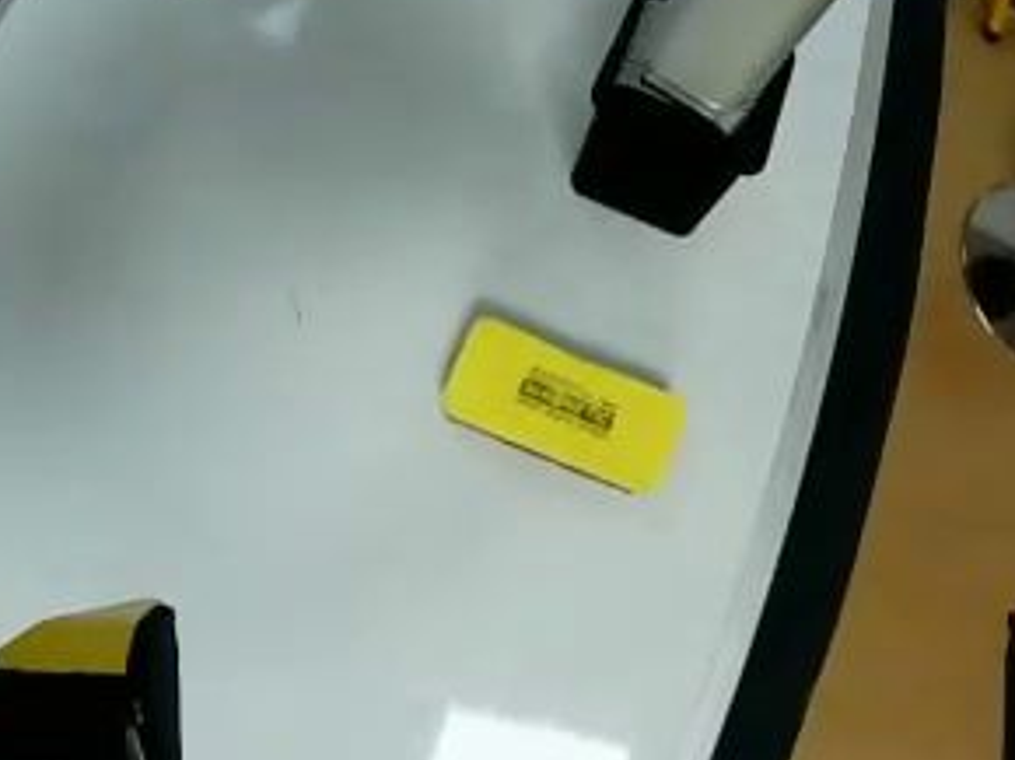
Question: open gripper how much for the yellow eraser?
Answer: Around 48 mm.

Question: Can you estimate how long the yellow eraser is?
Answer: Around 110 mm.

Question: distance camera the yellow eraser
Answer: Around 333 mm.

